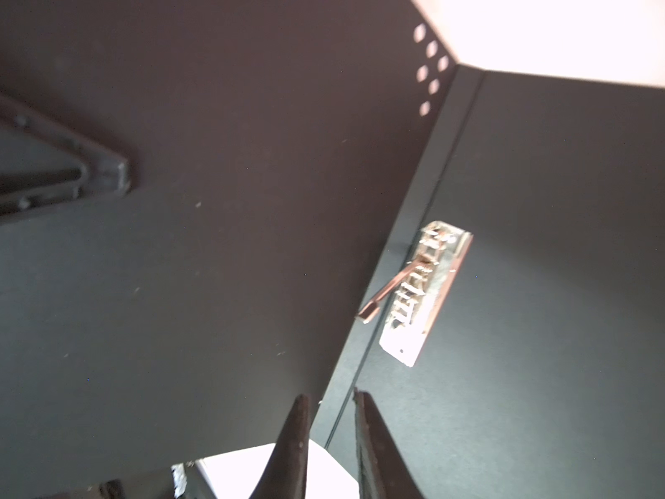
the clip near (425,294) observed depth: 0.21 meters
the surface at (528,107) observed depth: 0.18 meters
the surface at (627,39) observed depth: 0.16 meters
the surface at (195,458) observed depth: 0.20 meters
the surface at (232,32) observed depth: 0.12 meters
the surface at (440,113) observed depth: 0.21 meters
